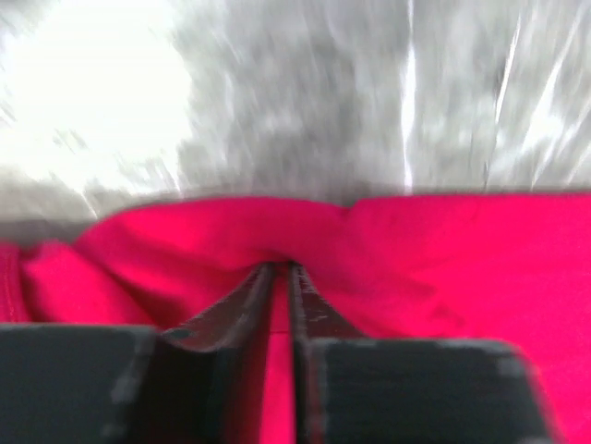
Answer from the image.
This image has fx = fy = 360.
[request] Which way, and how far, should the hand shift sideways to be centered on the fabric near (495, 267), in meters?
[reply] right by 0.099
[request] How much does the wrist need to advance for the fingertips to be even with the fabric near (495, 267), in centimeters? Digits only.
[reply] 1.0
